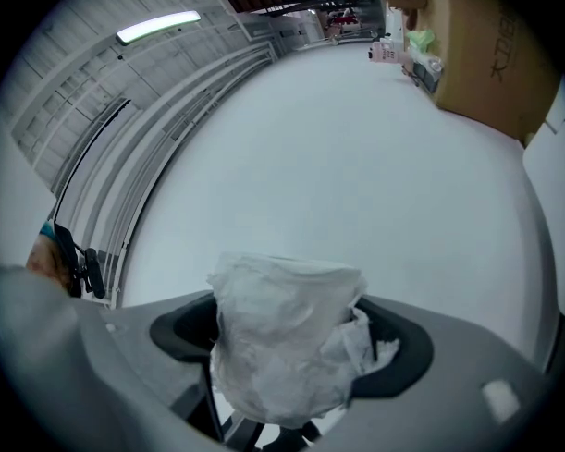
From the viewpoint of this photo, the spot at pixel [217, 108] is 142 centimetres away.
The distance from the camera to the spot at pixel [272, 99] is 82 centimetres.
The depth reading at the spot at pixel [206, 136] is 104 centimetres.
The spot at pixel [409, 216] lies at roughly 26 centimetres from the camera.
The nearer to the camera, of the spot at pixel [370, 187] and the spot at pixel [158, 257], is the spot at pixel [370, 187].
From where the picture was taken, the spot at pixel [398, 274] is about 23 centimetres away.
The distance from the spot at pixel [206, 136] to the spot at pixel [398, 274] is 152 centimetres.
